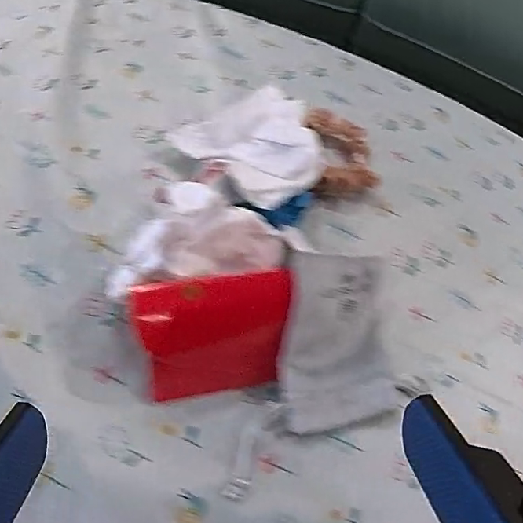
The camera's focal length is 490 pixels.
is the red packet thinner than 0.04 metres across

No.

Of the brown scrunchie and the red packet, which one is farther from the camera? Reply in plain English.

Of the red packet and the brown scrunchie, the camera is farther from the brown scrunchie.

